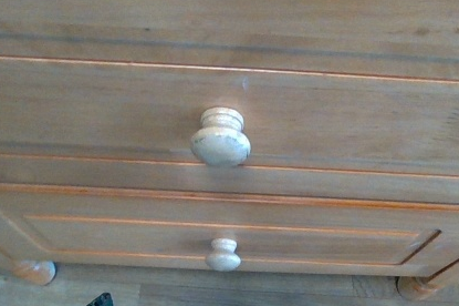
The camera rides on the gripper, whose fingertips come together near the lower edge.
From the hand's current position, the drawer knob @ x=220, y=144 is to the left.
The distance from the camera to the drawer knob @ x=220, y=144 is seventeen centimetres.
